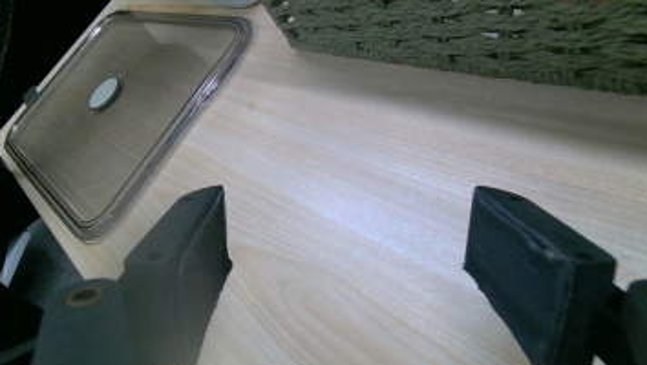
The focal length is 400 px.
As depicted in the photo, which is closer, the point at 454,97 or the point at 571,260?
the point at 571,260

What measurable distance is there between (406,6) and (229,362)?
0.566ft

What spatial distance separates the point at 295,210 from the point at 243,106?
0.098 metres

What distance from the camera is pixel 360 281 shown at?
16.0 cm

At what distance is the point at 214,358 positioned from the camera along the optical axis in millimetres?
175

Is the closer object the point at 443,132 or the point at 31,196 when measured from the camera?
the point at 443,132

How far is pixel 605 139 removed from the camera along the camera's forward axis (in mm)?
143

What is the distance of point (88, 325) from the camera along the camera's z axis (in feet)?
0.182

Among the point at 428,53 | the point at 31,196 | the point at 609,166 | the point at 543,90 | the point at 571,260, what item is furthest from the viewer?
the point at 31,196

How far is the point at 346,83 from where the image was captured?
223mm

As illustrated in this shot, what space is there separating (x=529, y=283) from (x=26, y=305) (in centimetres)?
56.5

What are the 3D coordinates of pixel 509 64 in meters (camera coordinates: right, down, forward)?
(0.077, -0.049, 0.167)

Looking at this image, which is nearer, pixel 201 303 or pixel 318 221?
pixel 201 303

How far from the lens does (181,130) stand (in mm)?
276

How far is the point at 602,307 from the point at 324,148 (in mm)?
151

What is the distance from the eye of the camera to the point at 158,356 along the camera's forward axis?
70 mm

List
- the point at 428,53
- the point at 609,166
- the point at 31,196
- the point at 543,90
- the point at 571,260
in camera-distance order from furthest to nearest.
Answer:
the point at 31,196 > the point at 428,53 > the point at 543,90 > the point at 609,166 > the point at 571,260

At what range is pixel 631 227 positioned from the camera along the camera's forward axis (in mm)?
127

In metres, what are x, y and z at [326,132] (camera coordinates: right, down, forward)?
(0.001, -0.027, 0.212)

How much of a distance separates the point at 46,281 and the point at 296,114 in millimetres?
1527

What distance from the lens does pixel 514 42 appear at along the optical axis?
15.6 cm

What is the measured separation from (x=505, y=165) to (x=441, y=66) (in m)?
0.062

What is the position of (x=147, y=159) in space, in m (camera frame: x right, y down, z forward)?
(-0.124, -0.016, 0.276)
